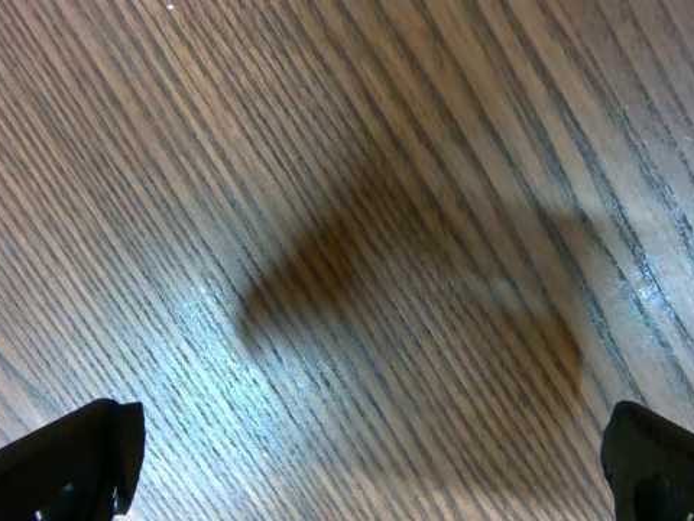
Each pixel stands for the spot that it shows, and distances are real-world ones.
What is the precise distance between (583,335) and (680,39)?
0.064 m

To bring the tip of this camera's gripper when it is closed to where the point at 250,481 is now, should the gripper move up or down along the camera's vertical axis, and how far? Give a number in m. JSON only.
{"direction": "down", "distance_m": 0.029}

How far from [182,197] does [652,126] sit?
0.350ft

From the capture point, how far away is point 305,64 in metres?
0.104

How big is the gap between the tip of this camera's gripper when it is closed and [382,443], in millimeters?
33

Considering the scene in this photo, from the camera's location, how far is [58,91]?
0.116 m

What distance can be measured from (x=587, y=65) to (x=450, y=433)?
0.090m

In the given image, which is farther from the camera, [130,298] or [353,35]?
[130,298]

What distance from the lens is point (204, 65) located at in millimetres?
108

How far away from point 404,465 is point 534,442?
0.034m

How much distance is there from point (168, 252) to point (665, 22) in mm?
121

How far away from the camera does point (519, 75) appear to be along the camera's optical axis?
98 mm

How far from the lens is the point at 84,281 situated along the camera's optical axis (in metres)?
0.127

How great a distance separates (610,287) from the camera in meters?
0.104

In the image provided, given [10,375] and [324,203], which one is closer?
[324,203]

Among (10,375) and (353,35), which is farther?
(10,375)

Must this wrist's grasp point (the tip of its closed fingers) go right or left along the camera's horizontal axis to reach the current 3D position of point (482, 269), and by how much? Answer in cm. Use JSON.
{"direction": "right", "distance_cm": 3.1}

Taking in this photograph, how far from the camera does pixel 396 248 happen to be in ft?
0.362

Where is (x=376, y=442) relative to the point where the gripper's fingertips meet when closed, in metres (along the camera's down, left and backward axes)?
(0.014, -0.008, -0.028)

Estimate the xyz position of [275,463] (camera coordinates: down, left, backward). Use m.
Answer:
(0.056, 0.020, -0.130)

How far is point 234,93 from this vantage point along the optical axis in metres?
0.109

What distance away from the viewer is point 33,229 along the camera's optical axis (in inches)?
4.96

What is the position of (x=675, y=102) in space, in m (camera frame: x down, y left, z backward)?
(-0.032, -0.067, -0.094)

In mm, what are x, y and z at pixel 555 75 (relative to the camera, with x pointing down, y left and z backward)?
(-38, -44, -97)

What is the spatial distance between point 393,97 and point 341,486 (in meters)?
0.102
